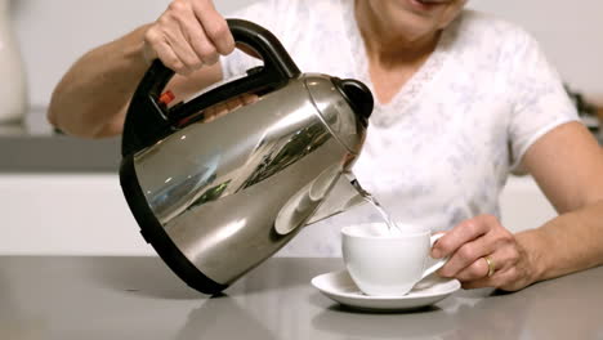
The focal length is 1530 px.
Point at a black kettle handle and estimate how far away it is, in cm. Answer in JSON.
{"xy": [159, 76], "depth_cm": 146.4}
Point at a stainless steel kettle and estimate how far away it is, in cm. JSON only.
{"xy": [241, 164], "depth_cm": 142.4}
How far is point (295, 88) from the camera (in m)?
1.428
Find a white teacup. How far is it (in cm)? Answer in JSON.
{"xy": [388, 256], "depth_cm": 142.1}
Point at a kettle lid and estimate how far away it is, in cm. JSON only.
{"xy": [356, 97], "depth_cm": 142.8}
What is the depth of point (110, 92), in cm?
181.4
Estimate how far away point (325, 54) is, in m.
1.967
